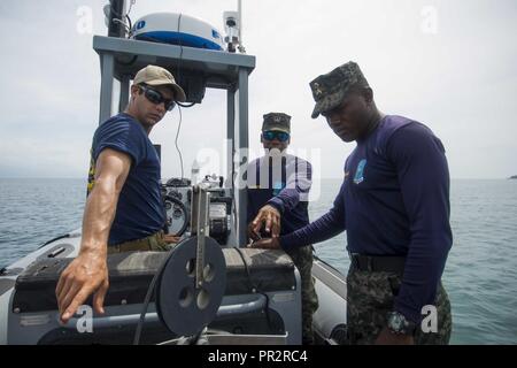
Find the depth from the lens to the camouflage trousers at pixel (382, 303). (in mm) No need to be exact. 1156
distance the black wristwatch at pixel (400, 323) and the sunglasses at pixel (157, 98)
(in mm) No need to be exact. 1184
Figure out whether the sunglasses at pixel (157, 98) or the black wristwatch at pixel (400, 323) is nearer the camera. black wristwatch
